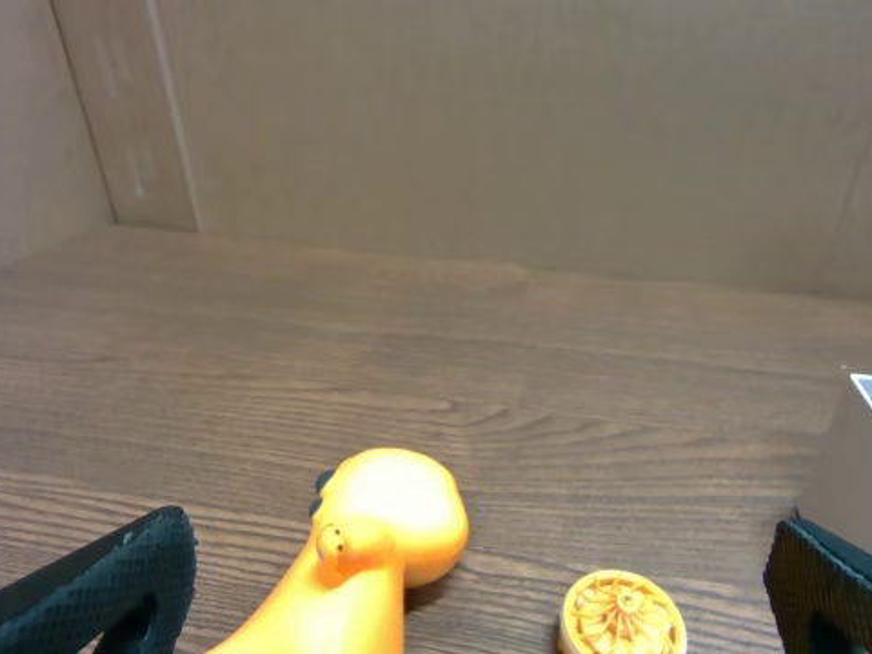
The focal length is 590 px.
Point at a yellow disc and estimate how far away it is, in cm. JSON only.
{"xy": [618, 611], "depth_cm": 25.0}
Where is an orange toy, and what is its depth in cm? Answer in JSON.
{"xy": [387, 535], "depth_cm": 23.1}
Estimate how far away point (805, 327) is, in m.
0.526
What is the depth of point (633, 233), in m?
0.585
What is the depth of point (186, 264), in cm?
59.2
